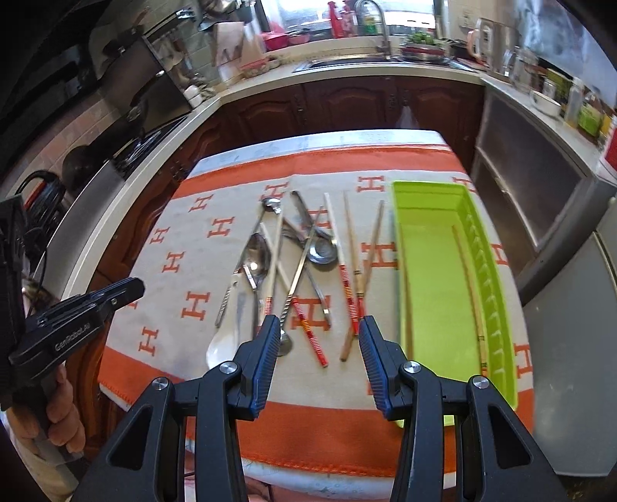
quick check: the spot at (232, 188) or the spot at (164, 261) closer to cam? Tell me briefly.
=> The spot at (164, 261) is closer to the camera.
I need to know: is the spot at (262, 309) over 400 mm from the camera?
=> No.
What is the depth value of the spot at (233, 124)? Tell me briefly.
=> Around 880 mm.
Can you estimate how far the spot at (309, 362) is from the spot at (382, 173)? Tell me briefly.
=> Around 336 mm.
What is the Euclidean distance between the spot at (431, 158) and the spot at (164, 261)? Tell me briefly.
=> Just about 562 mm.
Give me the depth of the spot at (431, 158). Tell me briefly.
=> About 407 mm.
